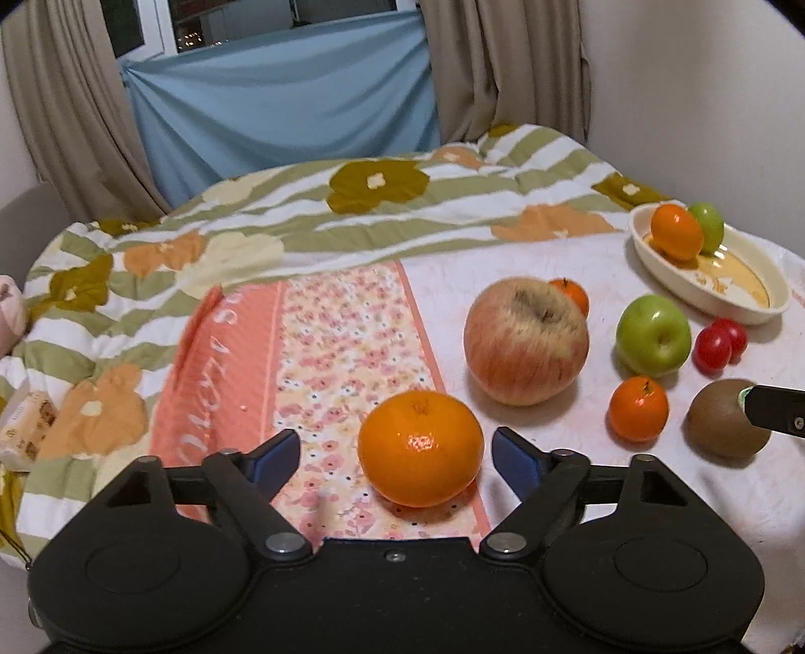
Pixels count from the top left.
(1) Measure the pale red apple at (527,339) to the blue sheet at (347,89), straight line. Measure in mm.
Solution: Roughly 1420 mm.
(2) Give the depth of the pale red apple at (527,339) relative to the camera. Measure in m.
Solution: 0.171 m, roughly.
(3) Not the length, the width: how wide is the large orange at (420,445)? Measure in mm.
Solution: That'd be about 55 mm.
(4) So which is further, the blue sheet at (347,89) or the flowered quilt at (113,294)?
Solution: The blue sheet, by depth.
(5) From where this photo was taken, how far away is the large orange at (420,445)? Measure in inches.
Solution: 5.9 in from the camera.
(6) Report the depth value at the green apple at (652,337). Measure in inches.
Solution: Estimated at 7.4 in.
